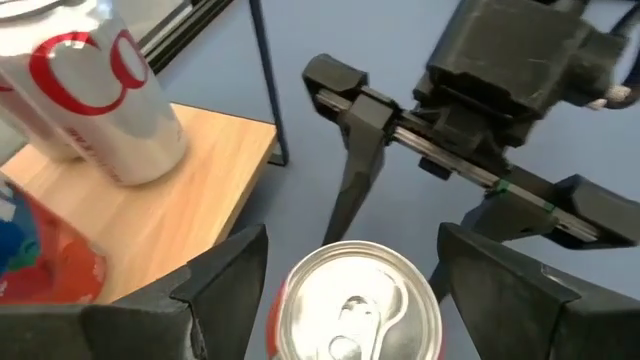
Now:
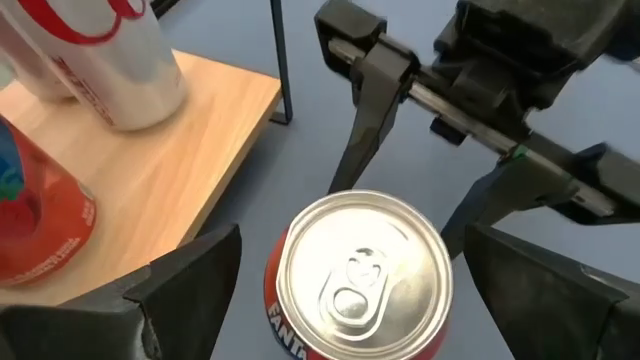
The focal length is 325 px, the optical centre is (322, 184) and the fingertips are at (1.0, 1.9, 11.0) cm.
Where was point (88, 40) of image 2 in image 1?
[96, 111]
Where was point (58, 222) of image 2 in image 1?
[71, 281]
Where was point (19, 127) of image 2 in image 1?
[32, 191]
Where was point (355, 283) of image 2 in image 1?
[349, 331]
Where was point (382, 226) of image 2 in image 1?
[374, 273]
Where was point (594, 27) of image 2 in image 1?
[544, 85]
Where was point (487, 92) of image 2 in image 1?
[464, 136]
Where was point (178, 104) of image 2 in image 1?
[180, 157]
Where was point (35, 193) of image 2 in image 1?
[50, 257]
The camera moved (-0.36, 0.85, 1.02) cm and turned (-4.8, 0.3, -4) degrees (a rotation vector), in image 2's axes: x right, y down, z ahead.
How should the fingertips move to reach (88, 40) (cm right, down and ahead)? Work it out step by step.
Same point in image 1: (96, 111)
Lens distortion: small
Corrected for the turn = (96, 111) rotated by (4.8, -0.3, 4) degrees = (95, 65)
Disparity in y = 65 − 40 = 25 px
Pixels from centre = 65 − 184 = -119 px
Depth = (focal length × move down − pixels from centre × move ahead) / disparity = (325 × 0.85 − (-119) × 1.02) / 25 = (276.25 − (-121.38)) / 25 = 397.63 / 25 = 15.9 cm
Right of the camera ≈ -11.6 cm
Down from the camera ≈ -7.1 cm
Offset = (right, down, depth) − fingertips = (-11.6, -7.1, 15.9) − (1.0, 1.9, 11.0) = (-12.6, -9.0, 4.9) cm
If I closed now, would that point be between the fingertips? no
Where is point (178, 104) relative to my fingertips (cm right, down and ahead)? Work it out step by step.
Same point in image 1: (180, 157)
Lens distortion: small
Corrected for the turn = (180, 157) rotated by (4.8, -0.3, 4) degrees = (179, 119)
Disparity in y = 119 − 104 = 15 px
Pixels from centre = 119 − 184 = -65 px
Depth = (focal length × move down − pixels from centre × move ahead) / disparity = (325 × 0.85 − (-65) × 1.02) / 15 = (276.25 − (-66.3)) / 15 = 342.55 / 15 = 22.8 cm
Right of the camera = (x − centre x) × depth / focal length = (178 − 322) × 22.8 / 325 = -10.1 cm
Down from the camera = (y − centre y) × depth / focal length = (104 − 184) × 22.8 / 325 = -5.6 cm
Offset = (right, down, depth) − fingertips = (-10.1, -5.6, 22.8) − (1.0, 1.9, 11.0) = (-11.1, -7.5, 11.8) cm
If I closed now, would that point be between the fingertips? no
